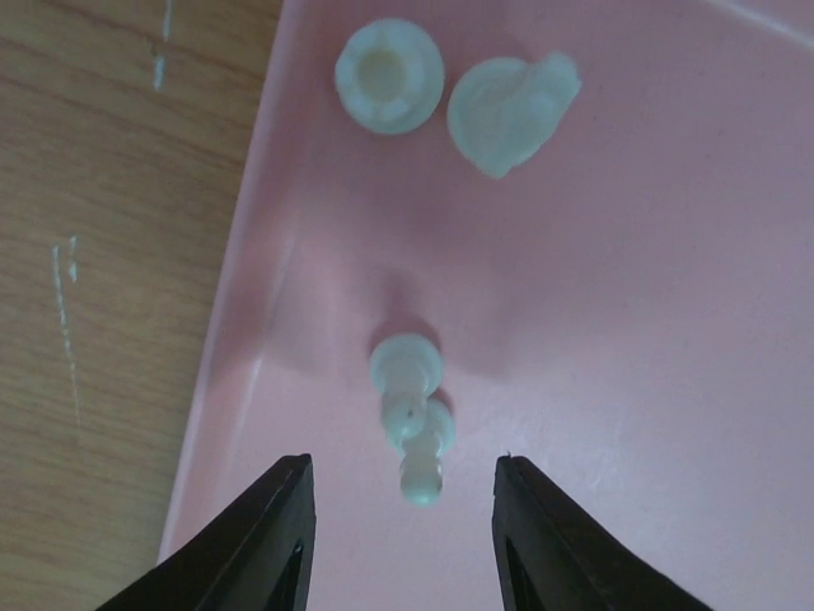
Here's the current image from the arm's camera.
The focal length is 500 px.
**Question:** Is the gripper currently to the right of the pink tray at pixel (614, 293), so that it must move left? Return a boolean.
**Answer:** False

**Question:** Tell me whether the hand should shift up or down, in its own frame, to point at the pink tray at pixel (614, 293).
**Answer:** Up

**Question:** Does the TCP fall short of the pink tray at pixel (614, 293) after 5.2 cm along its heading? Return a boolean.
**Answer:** False

